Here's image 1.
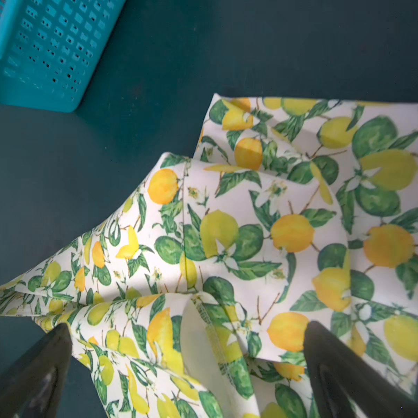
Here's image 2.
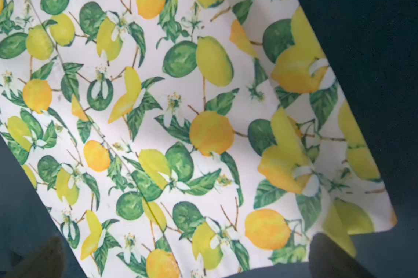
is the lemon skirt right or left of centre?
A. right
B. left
B.

